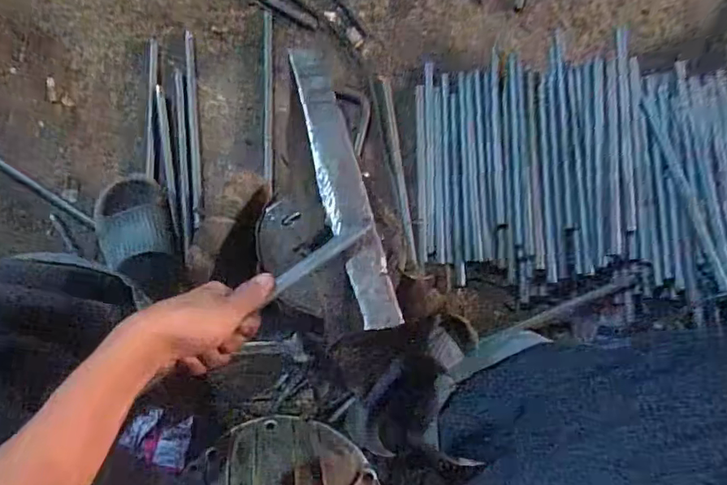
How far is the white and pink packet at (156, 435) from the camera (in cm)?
82.2
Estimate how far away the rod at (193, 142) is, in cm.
85.7
